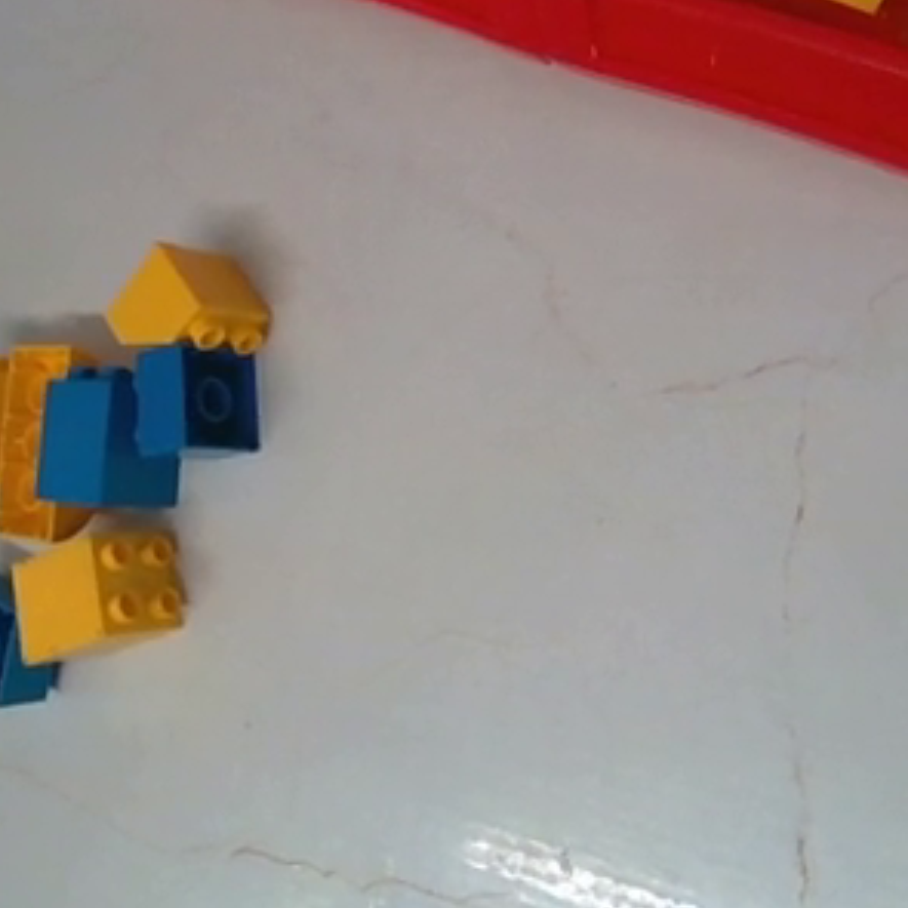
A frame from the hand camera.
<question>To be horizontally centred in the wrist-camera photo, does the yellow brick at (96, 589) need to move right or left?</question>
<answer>Right</answer>
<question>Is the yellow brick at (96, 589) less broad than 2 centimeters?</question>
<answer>Nope</answer>
